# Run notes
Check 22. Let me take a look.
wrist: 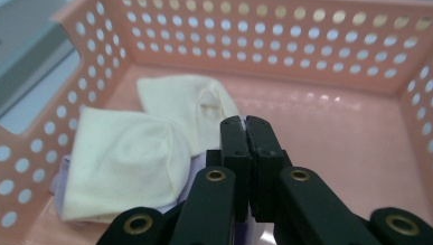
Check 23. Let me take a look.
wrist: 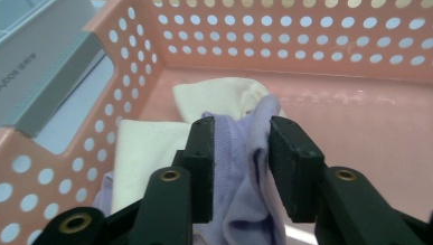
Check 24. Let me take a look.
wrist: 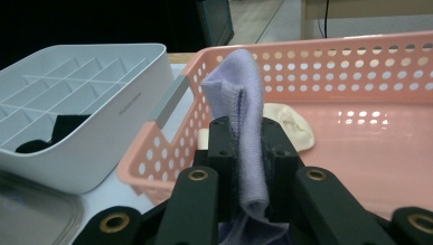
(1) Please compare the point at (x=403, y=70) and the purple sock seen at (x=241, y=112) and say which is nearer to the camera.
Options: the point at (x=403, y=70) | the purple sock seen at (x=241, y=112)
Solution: the purple sock seen at (x=241, y=112)
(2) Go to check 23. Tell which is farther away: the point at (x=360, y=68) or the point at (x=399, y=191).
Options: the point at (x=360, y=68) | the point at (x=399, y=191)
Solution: the point at (x=360, y=68)
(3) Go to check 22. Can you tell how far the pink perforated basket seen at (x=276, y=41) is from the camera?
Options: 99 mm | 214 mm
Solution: 214 mm
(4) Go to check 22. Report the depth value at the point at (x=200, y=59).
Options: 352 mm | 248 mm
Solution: 248 mm
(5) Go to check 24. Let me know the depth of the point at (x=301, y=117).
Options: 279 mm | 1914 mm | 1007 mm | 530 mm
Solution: 279 mm
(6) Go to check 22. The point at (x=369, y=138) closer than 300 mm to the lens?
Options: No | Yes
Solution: Yes
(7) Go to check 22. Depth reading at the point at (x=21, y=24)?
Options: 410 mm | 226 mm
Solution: 226 mm
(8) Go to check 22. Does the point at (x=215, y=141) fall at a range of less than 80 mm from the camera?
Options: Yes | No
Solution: No
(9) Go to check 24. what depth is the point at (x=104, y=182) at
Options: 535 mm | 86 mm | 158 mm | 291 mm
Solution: 291 mm
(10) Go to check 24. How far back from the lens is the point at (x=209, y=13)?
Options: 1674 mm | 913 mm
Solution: 1674 mm
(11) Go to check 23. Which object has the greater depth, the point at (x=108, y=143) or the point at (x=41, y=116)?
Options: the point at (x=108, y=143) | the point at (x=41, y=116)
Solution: the point at (x=108, y=143)
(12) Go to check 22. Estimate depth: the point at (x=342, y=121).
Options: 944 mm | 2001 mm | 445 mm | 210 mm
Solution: 210 mm
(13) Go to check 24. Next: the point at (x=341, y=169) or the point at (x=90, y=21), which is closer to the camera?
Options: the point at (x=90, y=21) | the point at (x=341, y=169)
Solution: the point at (x=341, y=169)
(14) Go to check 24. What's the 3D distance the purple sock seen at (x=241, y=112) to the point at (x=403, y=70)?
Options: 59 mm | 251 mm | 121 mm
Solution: 251 mm
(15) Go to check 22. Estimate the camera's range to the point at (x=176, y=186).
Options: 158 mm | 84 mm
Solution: 158 mm
